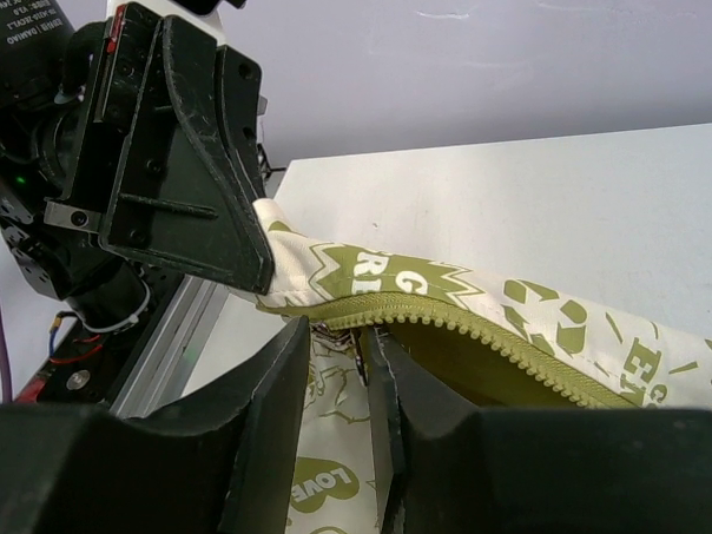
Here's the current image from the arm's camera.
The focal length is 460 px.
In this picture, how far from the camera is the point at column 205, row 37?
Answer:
198 mm
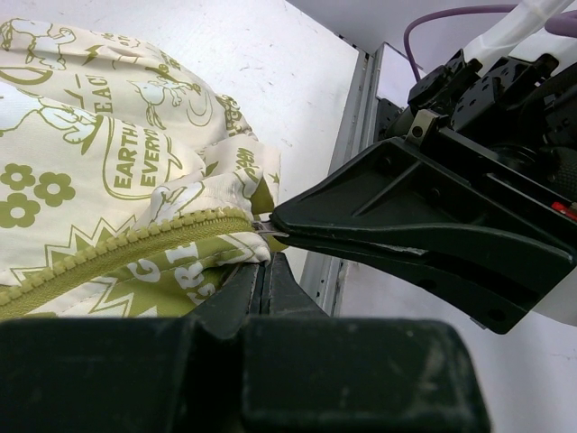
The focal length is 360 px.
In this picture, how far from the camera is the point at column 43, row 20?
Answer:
325 mm
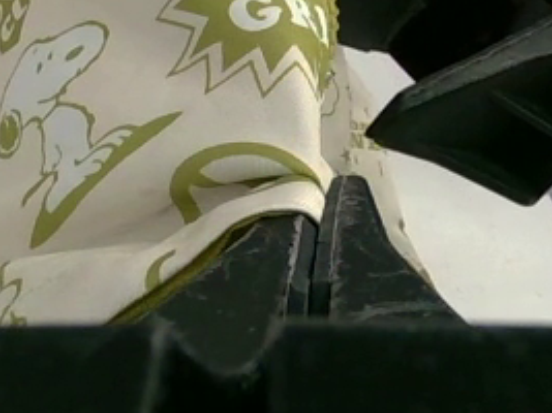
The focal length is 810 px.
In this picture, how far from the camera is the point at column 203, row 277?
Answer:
99 mm
